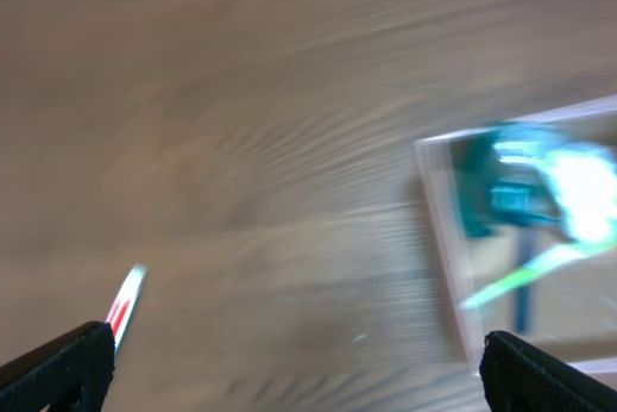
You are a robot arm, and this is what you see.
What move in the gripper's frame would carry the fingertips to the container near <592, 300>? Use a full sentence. Measured from the fingertips in gripper coordinates, the container near <592, 300> lies 275 millimeters to the right, 161 millimeters down and 211 millimeters forward.
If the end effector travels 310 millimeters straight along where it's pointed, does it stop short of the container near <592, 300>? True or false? false
